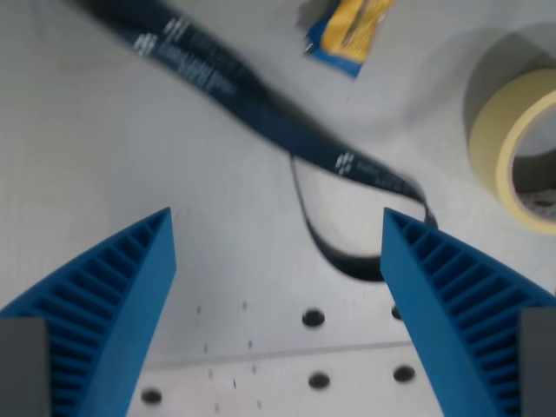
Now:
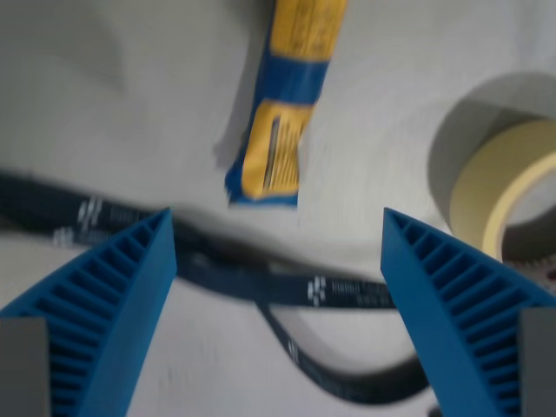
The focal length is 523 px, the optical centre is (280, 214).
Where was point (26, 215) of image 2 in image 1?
[119, 13]
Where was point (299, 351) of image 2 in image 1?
[306, 218]
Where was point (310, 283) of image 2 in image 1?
[341, 155]
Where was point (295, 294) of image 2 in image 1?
[326, 159]
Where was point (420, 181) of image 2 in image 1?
[458, 94]
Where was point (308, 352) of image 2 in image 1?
[314, 222]
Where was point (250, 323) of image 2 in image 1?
[274, 181]
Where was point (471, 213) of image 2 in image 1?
[496, 125]
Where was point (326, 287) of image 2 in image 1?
[352, 162]
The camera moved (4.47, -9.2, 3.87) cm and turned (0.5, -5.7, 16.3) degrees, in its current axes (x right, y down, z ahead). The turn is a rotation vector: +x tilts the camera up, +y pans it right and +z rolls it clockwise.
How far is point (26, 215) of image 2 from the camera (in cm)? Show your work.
In image 1: (119, 13)
Lens distortion: small
Without the rotation = (119, 13) rotated by (-0.5, 5.7, -16.3) degrees = (127, 68)
Parallax in y = 68 − 215 = -147 px
Pixels from centre = 68 − 214 = -146 px
Depth = (focal length × move down − pixels from centre × move ahead) ÷ parallax = (523 × (-9.2) − (-146) × 3.87) ÷ (-147) = (-4811.6 − (-565.02)) ÷ (-147) = -4246.58 ÷ (-147) = 28.9 cm
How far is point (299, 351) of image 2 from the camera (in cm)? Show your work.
In image 1: (306, 218)
Lens distortion: small
Without the rotation = (306, 218) rotated by (-0.5, 5.7, -16.3) degrees = (359, 208)
Parallax in y = 208 − 351 = -143 px
Pixels from centre = 208 − 214 = -6 px
Depth = (focal length × move down − pixels from centre × move ahead) ÷ parallax = (523 × (-9.2) − (-6) × 3.87) ÷ (-143) = (-4811.6 − (-23.22)) ÷ (-143) = -4788.38 ÷ (-143) = 33.5 cm
